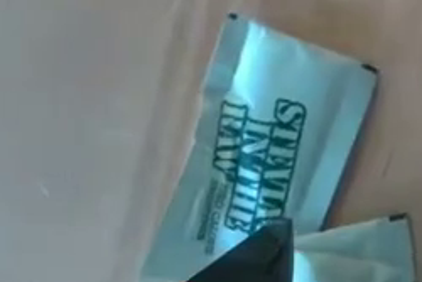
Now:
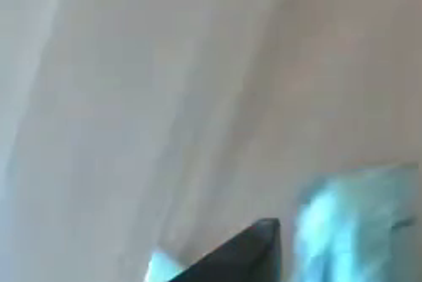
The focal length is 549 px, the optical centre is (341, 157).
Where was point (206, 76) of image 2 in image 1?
[148, 174]
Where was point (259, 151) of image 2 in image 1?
hidden
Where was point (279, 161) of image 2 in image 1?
hidden
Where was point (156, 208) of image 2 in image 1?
out of view
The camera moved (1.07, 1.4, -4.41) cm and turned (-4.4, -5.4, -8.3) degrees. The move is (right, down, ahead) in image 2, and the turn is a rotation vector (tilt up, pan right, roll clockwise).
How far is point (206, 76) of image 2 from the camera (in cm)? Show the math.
Match in image 1: (148, 174)
Lens distortion: small
Corrected for the turn = (148, 174) rotated by (4.4, 5.4, 8.3) degrees = (206, 108)
Parallax in y = 108 - 76 = 32 px
Pixels from centre = 108 - 157 = -49 px
Depth = (focal length * move down - pixels from centre * move ahead) / parallax = (549 * 1.4 - (-49) * (-4.41)) / 32 = (768.6 - 216.09) / 32 = 552.51 / 32 = 17.3 cm
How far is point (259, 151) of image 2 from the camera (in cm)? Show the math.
Match in image 1: hidden, so can't triangulate
Depth ~ 17.3 cm
